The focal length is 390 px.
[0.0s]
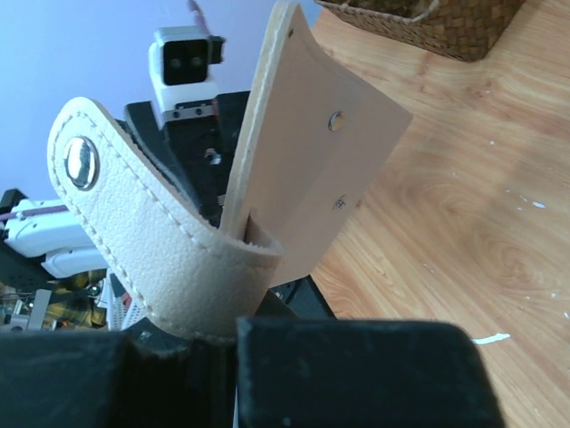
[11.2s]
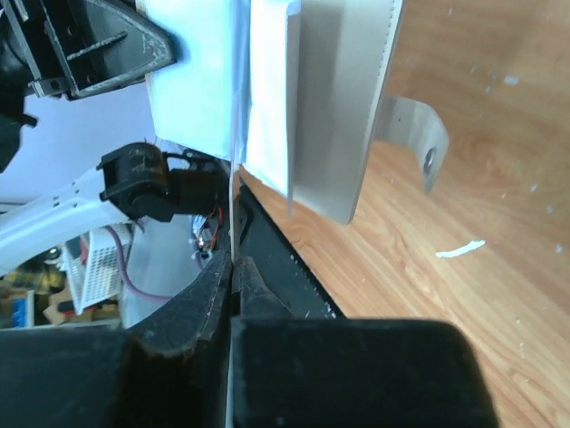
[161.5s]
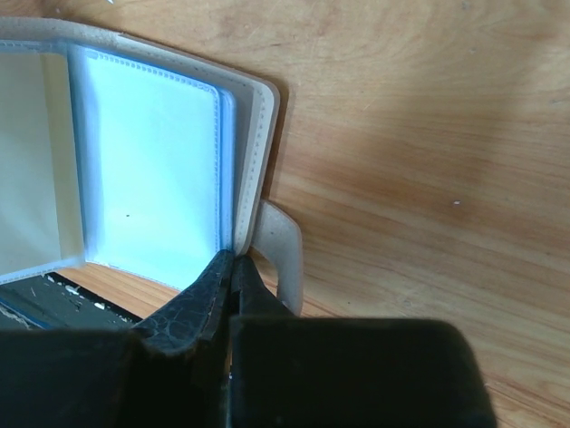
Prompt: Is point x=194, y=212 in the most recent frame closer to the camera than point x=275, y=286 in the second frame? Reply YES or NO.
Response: YES

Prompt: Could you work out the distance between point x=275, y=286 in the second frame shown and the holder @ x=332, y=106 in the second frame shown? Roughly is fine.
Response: 29 centimetres

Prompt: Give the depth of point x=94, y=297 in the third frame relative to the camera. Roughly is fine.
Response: 23 centimetres

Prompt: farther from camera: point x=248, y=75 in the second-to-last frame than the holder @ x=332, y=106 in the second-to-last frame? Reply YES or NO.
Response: YES

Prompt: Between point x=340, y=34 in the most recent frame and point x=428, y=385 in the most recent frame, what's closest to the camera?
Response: Point x=428, y=385 in the most recent frame

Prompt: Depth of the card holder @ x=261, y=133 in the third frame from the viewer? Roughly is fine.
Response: 12 centimetres

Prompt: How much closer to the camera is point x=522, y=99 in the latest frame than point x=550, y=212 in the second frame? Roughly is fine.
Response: 13 centimetres

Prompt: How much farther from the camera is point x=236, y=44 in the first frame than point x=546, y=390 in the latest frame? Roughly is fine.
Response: 58 centimetres

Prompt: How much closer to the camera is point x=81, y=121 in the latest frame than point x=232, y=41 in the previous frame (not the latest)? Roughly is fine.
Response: 6 centimetres

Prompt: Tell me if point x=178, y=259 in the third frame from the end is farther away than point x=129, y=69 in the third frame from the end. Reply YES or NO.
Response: NO

